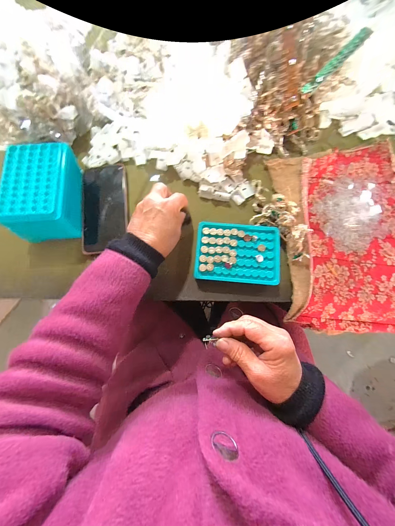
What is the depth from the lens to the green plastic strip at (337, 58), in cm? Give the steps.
Edge pixels: (302, 95), (370, 28)
Real span parallel to the image plane ~ 15.8 cm
Apparent span = sqrt((370 - 302)**2 + (95 - 28)**2) = 95 px
Focal length ~ 220 px
Distance from the camera = focal length * real span / apparent span = 220 * 15.8 / 95 = 36.6 cm
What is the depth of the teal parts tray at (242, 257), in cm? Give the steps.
Edge pixels: (195, 253), (280, 253)
Real span parallel to the image plane ~ 13.9 cm
Apparent span = 280 - 195 = 85 px
Distance from the camera = focal length * real span / apparent span = 220 * 13.9 / 85 = 36.0 cm
